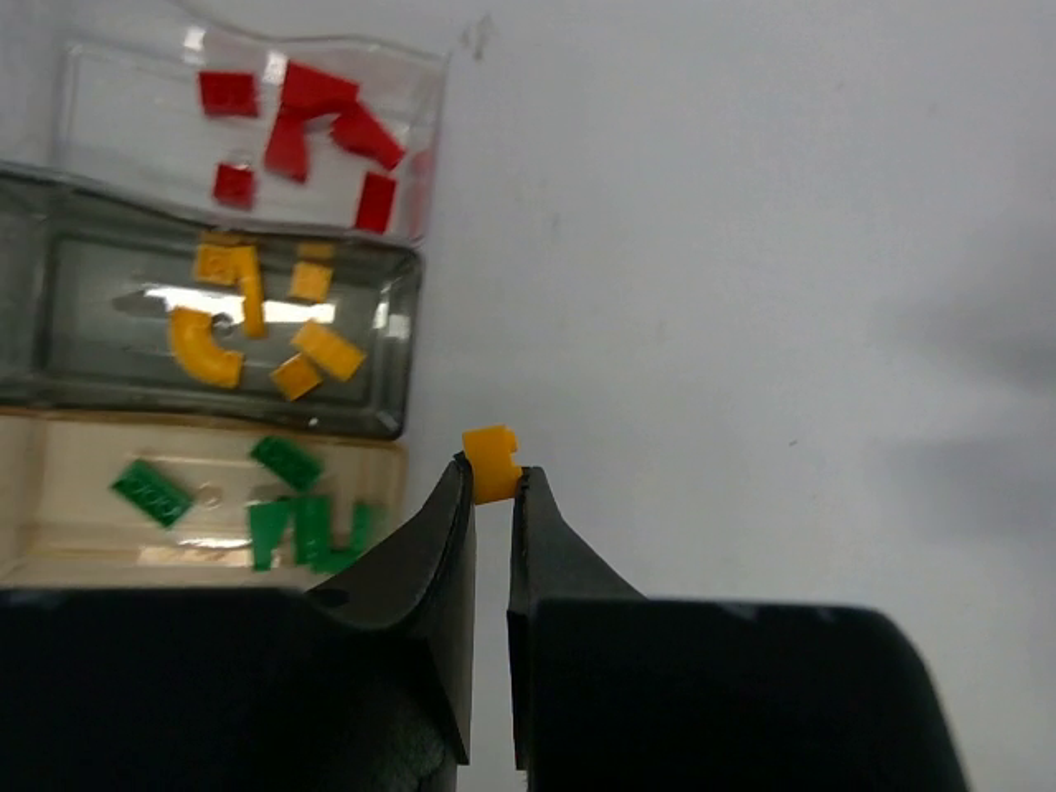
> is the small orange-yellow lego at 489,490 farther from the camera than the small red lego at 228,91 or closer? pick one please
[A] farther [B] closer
[B] closer
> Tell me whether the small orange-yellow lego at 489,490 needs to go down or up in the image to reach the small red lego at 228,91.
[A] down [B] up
[B] up
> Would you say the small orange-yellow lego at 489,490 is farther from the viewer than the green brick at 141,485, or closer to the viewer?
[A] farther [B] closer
[B] closer
